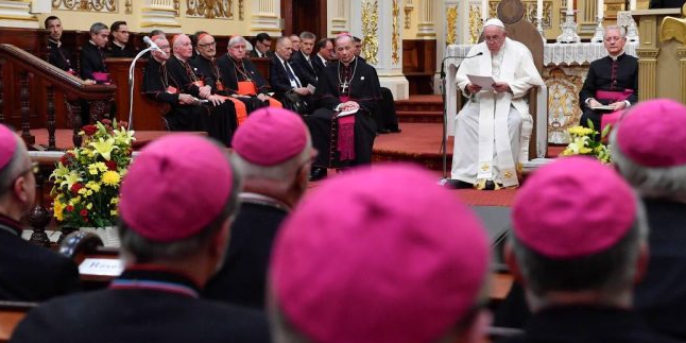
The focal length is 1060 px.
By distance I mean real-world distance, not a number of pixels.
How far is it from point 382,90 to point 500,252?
31.8 feet

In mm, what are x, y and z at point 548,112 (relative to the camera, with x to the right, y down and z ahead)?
(2236, -647, 11562)

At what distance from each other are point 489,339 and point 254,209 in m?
0.88

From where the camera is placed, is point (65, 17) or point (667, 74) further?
point (65, 17)

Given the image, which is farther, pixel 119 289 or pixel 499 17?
pixel 499 17

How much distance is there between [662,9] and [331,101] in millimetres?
3873

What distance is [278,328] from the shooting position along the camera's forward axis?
3.74 feet

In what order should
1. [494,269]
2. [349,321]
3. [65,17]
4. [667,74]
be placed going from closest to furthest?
[349,321] < [494,269] < [667,74] < [65,17]

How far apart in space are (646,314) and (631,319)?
2.98ft

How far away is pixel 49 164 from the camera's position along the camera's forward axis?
711cm

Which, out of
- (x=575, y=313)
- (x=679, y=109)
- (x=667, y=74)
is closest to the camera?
(x=575, y=313)

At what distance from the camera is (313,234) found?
110 centimetres

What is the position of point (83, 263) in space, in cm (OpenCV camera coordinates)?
(-91, 32, 370)

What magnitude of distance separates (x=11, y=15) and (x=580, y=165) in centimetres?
1023

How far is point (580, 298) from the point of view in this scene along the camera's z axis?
176cm

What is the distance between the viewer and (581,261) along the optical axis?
1.75m

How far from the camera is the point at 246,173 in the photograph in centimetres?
316

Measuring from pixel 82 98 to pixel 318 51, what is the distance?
25.1 ft

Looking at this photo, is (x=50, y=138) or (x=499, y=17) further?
(x=499, y=17)

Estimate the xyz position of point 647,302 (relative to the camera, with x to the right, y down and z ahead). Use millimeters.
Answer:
(746, 320, 2600)

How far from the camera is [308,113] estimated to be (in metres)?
12.7

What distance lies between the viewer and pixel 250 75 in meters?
11.8

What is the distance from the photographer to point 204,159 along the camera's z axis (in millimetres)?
2049
